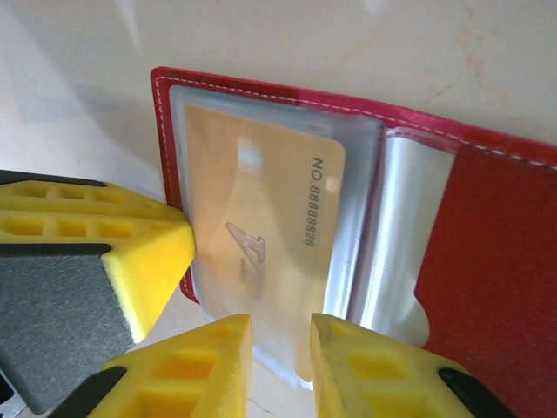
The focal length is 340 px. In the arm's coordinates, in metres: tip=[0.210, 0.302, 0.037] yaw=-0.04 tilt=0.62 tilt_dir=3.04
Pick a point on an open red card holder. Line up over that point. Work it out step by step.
Open red card holder: at (487, 261)
Where the gripper would land: (305, 307)
Error right in the picture ≈ 0.041 m
Error up in the picture ≈ 0.029 m
Picture right, in the arm's axes = (cos(yaw), sin(yaw)) = (cos(-0.04), sin(-0.04)) = (0.999, -0.040)
Picture up, in the arm's axes = (-sin(yaw), cos(yaw)) = (0.040, 0.999)
Move = error right * picture right + error up * picture up = 0.041 * (0.999, -0.040) + 0.029 * (0.040, 0.999) = (0.042, 0.027) m
Goal = tip + move = (0.210, 0.302) + (0.042, 0.027) = (0.252, 0.329) m
Length of the move = sqrt(0.042^2 + 0.027^2) = 0.050 m
Lined up already (within 0.02 m)? 0.050 >= 0.02, so no
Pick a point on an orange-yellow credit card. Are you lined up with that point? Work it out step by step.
Orange-yellow credit card: at (252, 226)
Where the gripper would land: (305, 307)
Error right in the picture ≈ -0.020 m
Error up in the picture ≈ 0.021 m
Picture right, in the arm's axes = (cos(yaw), sin(yaw)) = (cos(-0.04), sin(-0.04)) = (0.999, -0.040)
Picture up, in the arm's axes = (-sin(yaw), cos(yaw)) = (0.040, 0.999)
Move = error right * picture right + error up * picture up = -0.020 * (0.999, -0.040) + 0.021 * (0.040, 0.999) = (-0.019, 0.022) m
Goal = tip + move = (0.210, 0.302) + (-0.019, 0.022) = (0.191, 0.324) m
Length of the move = sqrt((-0.019)^2 + 0.022^2) = 0.029 m
Lined up (within 0.02 m)? 0.029 >= 0.02, so no
